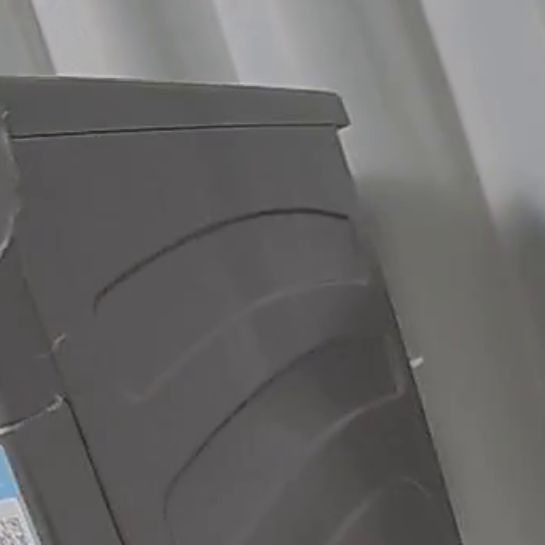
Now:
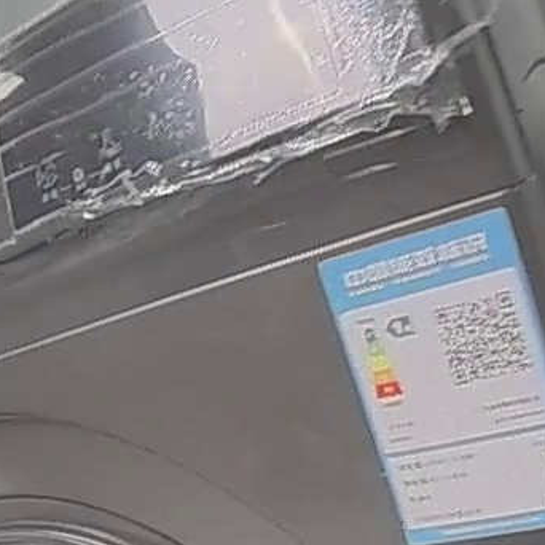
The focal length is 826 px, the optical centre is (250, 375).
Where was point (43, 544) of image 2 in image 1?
out of view
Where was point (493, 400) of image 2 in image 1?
out of view
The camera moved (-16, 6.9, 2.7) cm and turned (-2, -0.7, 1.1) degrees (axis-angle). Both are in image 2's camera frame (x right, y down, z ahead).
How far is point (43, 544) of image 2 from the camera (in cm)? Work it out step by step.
Same point in image 1: out of view, so can't triangulate
Depth by eye ~ 40.8 cm
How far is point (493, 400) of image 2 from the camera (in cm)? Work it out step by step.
Same point in image 1: out of view, so can't triangulate
Depth by eye ~ 27.1 cm
